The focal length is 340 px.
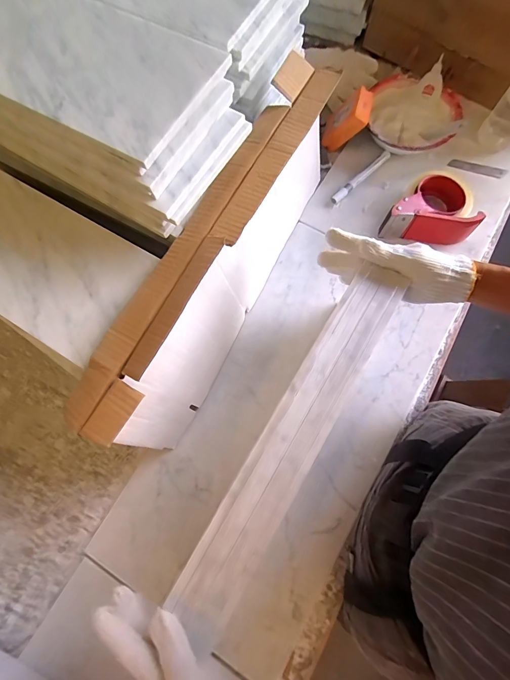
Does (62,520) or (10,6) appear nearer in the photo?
(10,6)

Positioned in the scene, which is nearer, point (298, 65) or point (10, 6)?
point (10, 6)

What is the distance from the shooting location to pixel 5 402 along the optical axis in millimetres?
549

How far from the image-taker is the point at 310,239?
2.018ft

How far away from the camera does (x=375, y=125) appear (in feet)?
2.078

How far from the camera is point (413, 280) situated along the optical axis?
16.15 inches

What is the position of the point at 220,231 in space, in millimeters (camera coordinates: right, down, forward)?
(-40, -126, 393)

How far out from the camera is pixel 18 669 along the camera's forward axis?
419 millimetres

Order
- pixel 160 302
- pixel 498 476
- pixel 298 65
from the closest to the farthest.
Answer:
pixel 498 476, pixel 160 302, pixel 298 65

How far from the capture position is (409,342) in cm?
54.8

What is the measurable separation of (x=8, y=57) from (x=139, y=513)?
56.9 cm

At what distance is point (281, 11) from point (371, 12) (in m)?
0.419

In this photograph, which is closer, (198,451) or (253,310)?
(198,451)

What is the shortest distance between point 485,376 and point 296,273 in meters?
1.055

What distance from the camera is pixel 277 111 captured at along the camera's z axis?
18.64 inches

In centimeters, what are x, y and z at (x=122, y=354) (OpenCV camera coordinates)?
(-13.8, 1.6, 35.2)

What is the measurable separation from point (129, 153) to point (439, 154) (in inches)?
23.25

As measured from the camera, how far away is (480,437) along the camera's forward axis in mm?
266

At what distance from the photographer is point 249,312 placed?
1.878 feet

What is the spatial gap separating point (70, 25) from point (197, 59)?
0.163 m

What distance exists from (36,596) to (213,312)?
0.458 meters

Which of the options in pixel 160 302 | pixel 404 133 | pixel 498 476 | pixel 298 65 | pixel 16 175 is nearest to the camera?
pixel 498 476

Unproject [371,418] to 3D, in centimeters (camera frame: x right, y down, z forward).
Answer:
(17.4, 11.8, 50.5)
